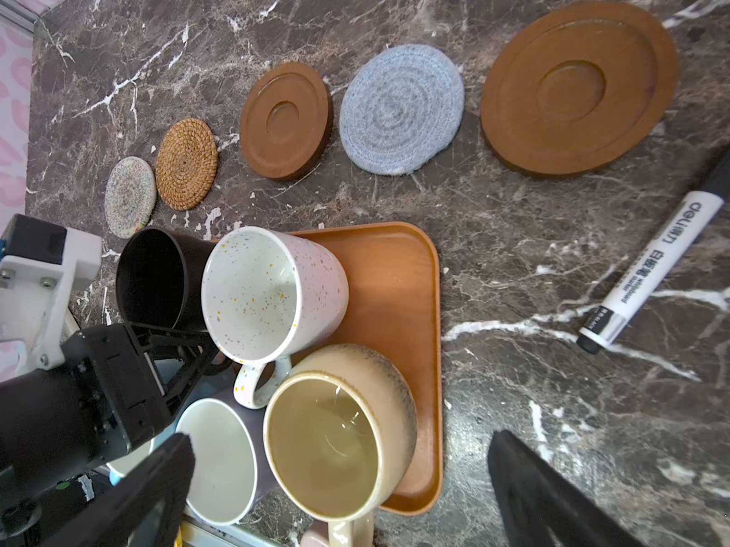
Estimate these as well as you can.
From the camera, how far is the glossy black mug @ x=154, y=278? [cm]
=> 27.4 cm
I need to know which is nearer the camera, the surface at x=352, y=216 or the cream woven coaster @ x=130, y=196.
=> The surface at x=352, y=216
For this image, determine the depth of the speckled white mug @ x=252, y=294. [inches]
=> 10.5 in
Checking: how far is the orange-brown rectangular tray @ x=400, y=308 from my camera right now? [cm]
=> 26.5 cm
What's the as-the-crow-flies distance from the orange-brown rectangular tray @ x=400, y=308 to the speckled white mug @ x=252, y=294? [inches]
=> 5.2 in
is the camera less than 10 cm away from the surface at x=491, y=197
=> No
